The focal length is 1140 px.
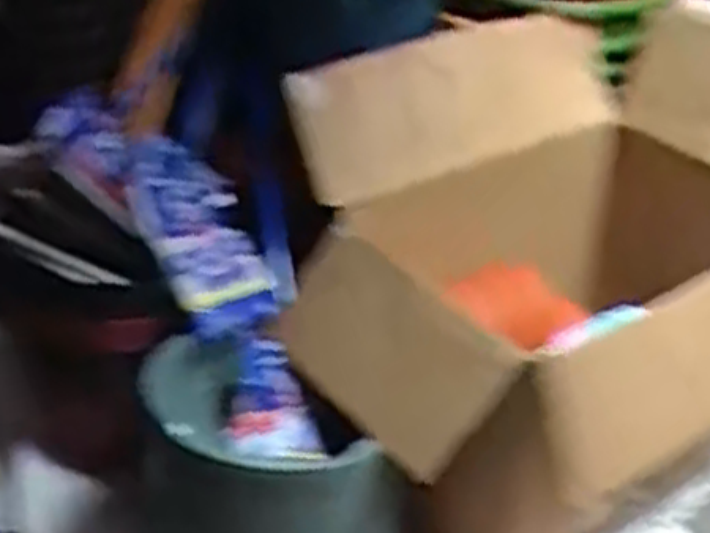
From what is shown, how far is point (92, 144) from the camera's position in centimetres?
170.9

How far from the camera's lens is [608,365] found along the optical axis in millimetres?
1526

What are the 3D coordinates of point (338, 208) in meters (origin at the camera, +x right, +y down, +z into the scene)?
(-0.026, -0.090, 1.808)

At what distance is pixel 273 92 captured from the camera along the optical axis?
5.928 ft

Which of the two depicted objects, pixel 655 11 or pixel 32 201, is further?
pixel 655 11

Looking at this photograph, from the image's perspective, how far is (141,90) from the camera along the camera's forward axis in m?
1.822

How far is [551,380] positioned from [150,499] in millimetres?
608

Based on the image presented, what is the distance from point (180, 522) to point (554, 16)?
98.4 centimetres

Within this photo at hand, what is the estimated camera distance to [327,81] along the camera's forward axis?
66.18 inches

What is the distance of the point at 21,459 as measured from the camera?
1.822 metres

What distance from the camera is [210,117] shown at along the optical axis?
6.114 feet

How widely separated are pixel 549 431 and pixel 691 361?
0.844 ft

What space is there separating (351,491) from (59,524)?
0.539m

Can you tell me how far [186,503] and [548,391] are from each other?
54.9cm

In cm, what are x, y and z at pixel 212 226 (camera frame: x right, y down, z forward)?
(-21.8, -6.1, 175.7)

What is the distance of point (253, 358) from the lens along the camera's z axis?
1.700m

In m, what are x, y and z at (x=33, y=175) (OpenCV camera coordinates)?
(-0.454, -0.128, 1.644)

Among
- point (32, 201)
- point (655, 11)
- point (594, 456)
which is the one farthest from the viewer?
point (655, 11)

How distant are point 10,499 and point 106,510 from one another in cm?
23.5

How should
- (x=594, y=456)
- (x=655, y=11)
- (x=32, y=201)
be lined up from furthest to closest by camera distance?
(x=655, y=11)
(x=32, y=201)
(x=594, y=456)

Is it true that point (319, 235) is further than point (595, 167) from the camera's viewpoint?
No

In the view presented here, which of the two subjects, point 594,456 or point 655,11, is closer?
point 594,456

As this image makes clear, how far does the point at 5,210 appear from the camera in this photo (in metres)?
1.752
